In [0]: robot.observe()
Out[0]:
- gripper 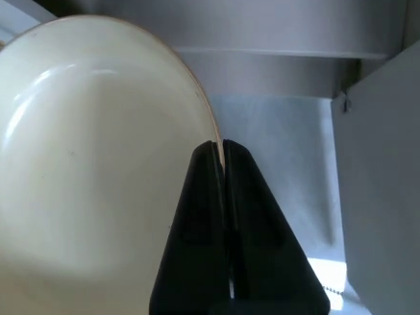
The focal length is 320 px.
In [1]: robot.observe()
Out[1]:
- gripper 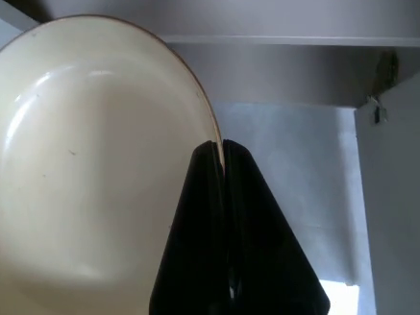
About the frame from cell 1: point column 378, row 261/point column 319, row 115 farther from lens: point column 319, row 115
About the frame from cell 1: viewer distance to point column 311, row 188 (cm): 69.0
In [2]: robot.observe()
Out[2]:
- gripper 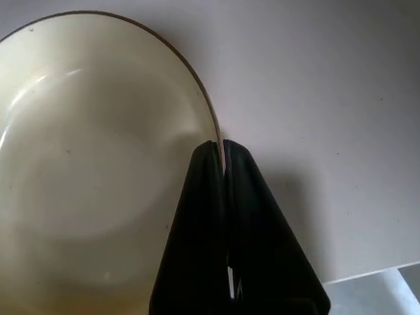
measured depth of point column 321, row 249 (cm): 12.8
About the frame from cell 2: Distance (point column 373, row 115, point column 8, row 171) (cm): 18.9
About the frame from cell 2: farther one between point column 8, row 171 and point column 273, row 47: point column 8, row 171
